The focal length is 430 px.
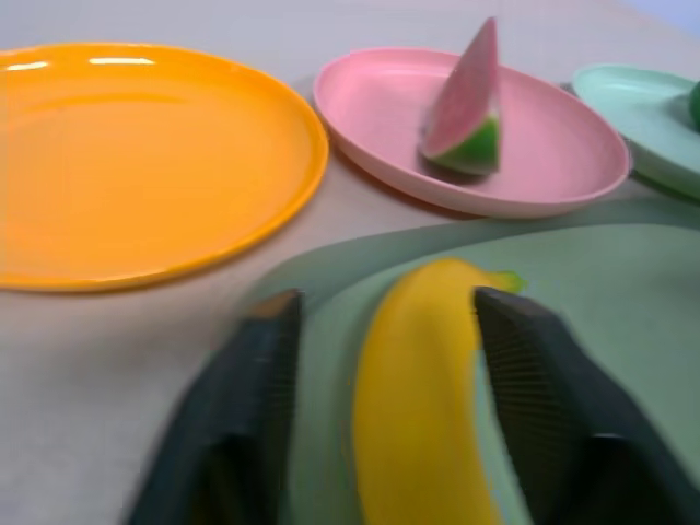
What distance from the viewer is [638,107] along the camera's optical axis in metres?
0.366

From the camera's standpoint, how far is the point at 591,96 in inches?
13.90

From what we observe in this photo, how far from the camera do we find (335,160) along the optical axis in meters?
0.253

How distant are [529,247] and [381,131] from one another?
11.7 centimetres

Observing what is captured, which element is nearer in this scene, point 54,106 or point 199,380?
point 199,380

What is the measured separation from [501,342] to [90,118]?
0.260 metres

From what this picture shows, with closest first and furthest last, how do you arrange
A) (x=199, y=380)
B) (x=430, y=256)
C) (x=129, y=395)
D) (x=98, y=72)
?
(x=199, y=380), (x=129, y=395), (x=430, y=256), (x=98, y=72)

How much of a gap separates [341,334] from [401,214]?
0.099m

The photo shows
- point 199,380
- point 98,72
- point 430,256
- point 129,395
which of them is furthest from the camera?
point 98,72

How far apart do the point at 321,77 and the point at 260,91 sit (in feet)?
0.128

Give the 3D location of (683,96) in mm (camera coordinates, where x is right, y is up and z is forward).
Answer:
(310, 157, 396)

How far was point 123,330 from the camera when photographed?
6.15 inches

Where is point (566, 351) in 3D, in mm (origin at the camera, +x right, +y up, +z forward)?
(36, -14, 71)

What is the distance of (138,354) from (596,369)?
0.464ft

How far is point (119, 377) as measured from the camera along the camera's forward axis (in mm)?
144

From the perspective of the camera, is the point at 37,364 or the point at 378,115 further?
the point at 378,115

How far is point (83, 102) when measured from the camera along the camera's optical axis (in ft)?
0.831

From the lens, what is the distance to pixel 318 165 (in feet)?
0.689

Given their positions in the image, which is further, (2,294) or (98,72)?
(98,72)

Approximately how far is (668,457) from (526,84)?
31.6 cm

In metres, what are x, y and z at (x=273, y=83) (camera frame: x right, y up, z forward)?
(-0.047, 0.112, 0.264)

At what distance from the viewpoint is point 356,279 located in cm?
17.5

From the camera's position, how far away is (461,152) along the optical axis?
0.217 metres
